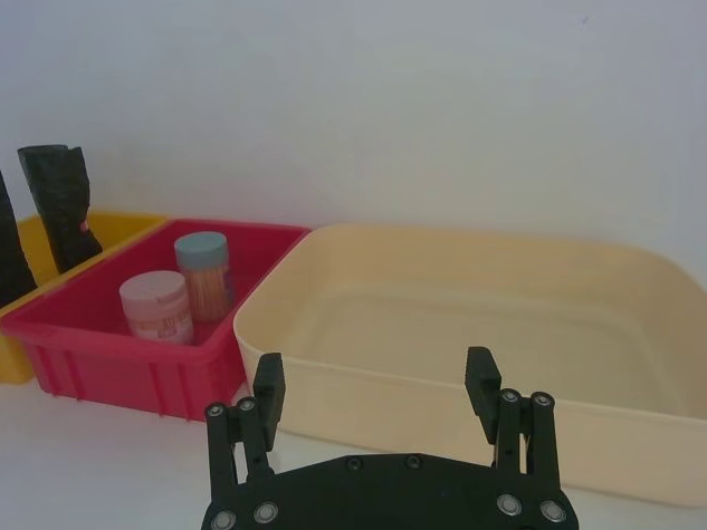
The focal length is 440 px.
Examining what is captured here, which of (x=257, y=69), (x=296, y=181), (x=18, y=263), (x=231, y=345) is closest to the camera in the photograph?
(x=231, y=345)

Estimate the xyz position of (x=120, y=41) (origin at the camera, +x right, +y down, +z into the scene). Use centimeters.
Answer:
(-25.6, -24.5, 47.6)

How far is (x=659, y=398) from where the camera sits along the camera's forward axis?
34.0 centimetres

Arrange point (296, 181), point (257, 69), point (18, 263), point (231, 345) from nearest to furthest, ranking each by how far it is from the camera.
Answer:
point (231, 345)
point (18, 263)
point (257, 69)
point (296, 181)

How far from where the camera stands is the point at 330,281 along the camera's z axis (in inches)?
19.34

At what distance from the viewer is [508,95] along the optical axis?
1.312 ft

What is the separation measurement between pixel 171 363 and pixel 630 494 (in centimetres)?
29.8

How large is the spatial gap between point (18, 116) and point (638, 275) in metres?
0.732

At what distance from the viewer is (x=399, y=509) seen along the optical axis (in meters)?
0.100

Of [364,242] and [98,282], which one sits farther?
[364,242]

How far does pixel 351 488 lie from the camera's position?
0.106 metres

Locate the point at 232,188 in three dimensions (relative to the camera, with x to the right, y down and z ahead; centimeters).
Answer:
(-14.4, -9.2, 52.4)

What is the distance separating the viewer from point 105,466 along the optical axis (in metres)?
0.292

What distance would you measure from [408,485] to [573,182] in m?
0.400

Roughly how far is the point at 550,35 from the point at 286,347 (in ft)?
1.155

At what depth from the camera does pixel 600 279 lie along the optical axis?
1.416ft

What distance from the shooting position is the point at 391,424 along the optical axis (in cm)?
26.6

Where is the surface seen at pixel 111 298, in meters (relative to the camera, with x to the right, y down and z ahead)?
(-0.234, 0.032, 0.421)

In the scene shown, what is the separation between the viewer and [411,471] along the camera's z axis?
0.110 meters

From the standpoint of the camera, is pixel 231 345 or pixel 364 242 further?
pixel 364 242

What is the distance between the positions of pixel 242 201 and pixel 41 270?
265 millimetres

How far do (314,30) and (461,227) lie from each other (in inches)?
9.74

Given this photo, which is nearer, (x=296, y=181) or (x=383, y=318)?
(x=383, y=318)
